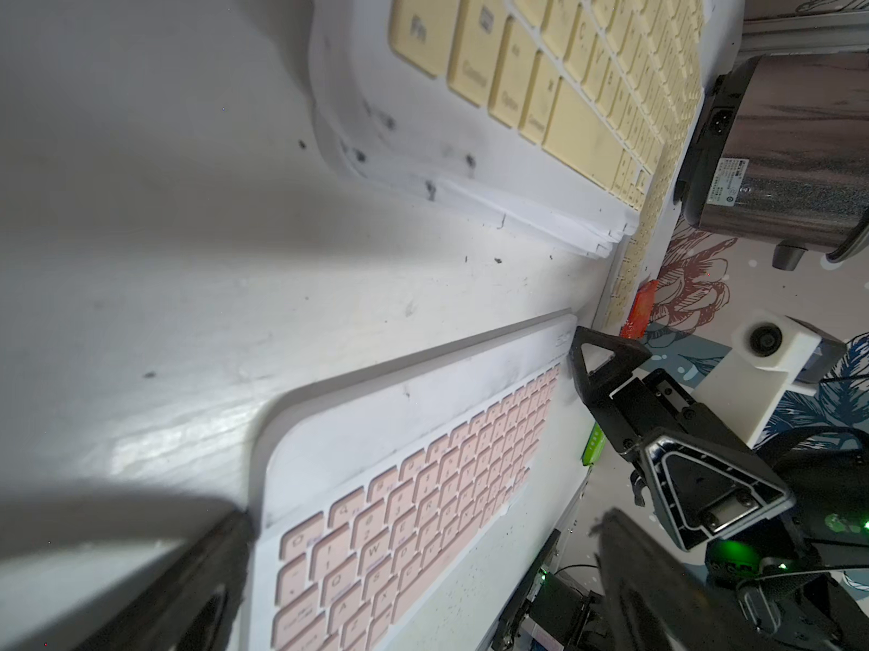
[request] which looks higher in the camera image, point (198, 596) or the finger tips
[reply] In the camera image, the finger tips appear higher than point (198, 596).
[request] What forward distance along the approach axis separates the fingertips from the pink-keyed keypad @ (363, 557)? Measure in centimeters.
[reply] It's 1.8 cm.
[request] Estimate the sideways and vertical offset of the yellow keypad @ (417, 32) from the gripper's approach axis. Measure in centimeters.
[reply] Move the gripper 0.1 cm left and 10.0 cm up.
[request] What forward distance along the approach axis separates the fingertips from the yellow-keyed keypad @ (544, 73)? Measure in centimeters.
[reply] It's 4.7 cm.
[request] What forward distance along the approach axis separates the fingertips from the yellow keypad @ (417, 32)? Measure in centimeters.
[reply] It's 1.0 cm.
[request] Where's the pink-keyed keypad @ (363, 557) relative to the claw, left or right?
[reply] The answer is left.
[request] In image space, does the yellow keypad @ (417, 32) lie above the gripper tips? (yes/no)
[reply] Yes.
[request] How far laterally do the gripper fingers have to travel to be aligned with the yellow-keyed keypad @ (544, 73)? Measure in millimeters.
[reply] From here, 31 mm right.
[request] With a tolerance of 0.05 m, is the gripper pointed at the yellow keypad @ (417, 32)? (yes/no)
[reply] No.
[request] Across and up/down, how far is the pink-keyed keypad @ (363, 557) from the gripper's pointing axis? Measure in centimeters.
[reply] Move 2.1 cm left and 4.2 cm down.
